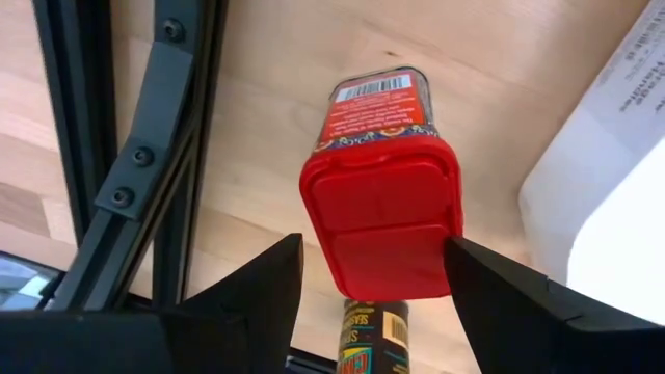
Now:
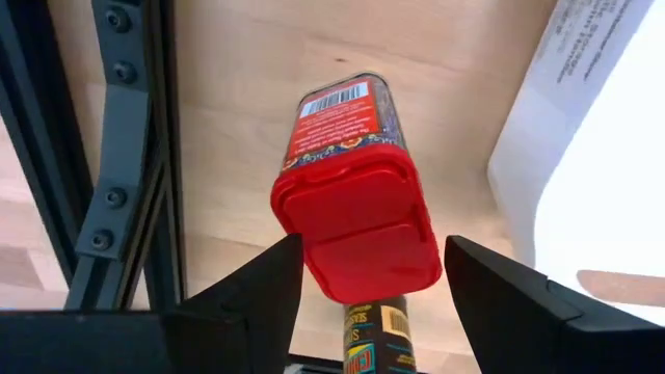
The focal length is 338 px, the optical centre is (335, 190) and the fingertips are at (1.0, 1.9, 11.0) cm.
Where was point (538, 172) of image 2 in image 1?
[581, 203]
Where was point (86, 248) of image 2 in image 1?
[106, 203]
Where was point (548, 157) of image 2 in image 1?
[595, 187]
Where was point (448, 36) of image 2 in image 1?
[505, 47]
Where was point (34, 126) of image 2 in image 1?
[73, 71]
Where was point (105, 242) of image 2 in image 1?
[125, 200]
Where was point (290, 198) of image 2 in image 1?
[321, 181]
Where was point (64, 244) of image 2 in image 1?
[81, 196]
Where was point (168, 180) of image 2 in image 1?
[195, 148]
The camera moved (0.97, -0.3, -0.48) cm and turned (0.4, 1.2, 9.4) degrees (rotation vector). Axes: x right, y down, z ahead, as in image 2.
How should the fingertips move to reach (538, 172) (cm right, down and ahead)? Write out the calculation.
Match in image 1: (581, 203)
Lens distortion: small
With the camera's turn undone = (581, 203) rotated by (-0.4, -1.2, -9.4) degrees = (569, 166)
Parallax in x = 569 - 538 = 31 px
Pixels from centre = 569 - 335 = 234 px
Depth = (focal length × move right - pixels from centre × move ahead) / parallax = (338 × 0.97 - 234 × (-0.48)) / 31 = (327.86 - (-112.32)) / 31 = 440.18 / 31 = 14.2 cm
Right of the camera = (x - centre x) × depth / focal length = (538 - 335) × 14.2 / 338 = 8.5 cm
Down from the camera = (y - centre y) × depth / focal length = (172 - 190) × 14.2 / 338 = -0.8 cm
Offset = (right, down, depth) - fingertips = (8.5, -0.8, 14.2) - (1.0, 1.9, 11.0) = (7.5, -2.7, 3.2) cm
If I closed now, would that point be between the fingertips? no
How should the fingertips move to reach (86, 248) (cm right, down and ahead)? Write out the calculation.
Match in image 1: (106, 203)
Lens distortion: small
With the camera's turn undone = (106, 203) rotated by (-0.4, -1.2, -9.4) degrees = (101, 244)
Parallax in x = 101 - 86 = 15 px
Pixels from centre = 101 - 335 = -234 px
Depth = (focal length × move right - pixels from centre × move ahead) / parallax = (338 × 0.97 - (-234) × (-0.48)) / 15 = (327.86 - 112.32) / 15 = 215.54 / 15 = 14.4 cm
Right of the camera ≈ -10.8 cm
Down from the camera ≈ 2.5 cm
Offset = (right, down, depth) - fingertips = (-10.8, 2.5, 14.4) - (1.0, 1.9, 11.0) = (-11.8, 0.6, 3.4) cm
If I closed now, would that point be between the fingertips? no
